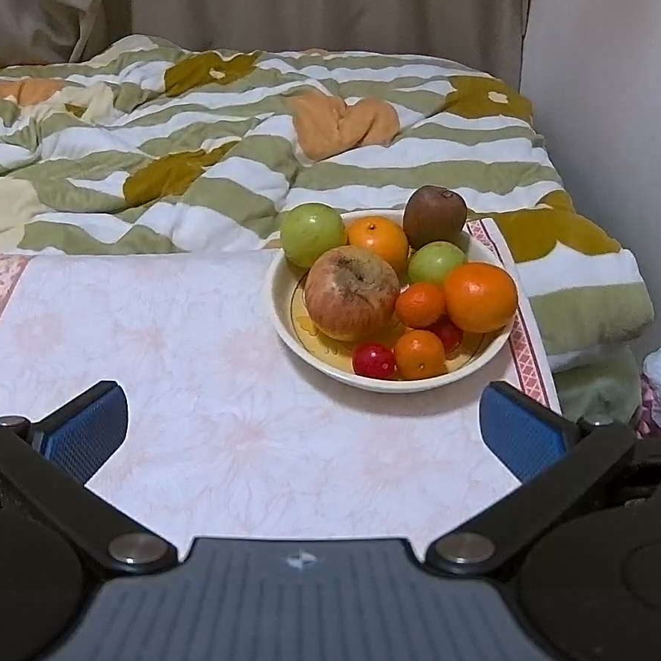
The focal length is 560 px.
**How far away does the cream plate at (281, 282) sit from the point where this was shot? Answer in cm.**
45.7 cm

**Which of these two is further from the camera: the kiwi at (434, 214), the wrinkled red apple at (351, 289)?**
The kiwi

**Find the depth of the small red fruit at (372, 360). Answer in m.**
0.387 m

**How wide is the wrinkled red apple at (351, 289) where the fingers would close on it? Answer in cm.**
6.8 cm

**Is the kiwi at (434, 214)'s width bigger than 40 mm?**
Yes

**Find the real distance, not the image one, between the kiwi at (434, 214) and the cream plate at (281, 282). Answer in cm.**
13.9 cm

